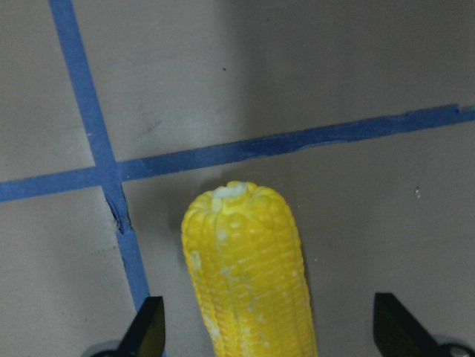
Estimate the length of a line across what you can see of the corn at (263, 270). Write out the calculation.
Real size: about 5.0 cm
Edge pixels: (192, 282), (303, 264)
Size in the image = sqrt((303 - 192)^2 + (282 - 264)^2) = 112 px
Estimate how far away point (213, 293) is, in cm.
14.1
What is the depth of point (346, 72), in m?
0.16
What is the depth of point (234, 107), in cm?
15.8
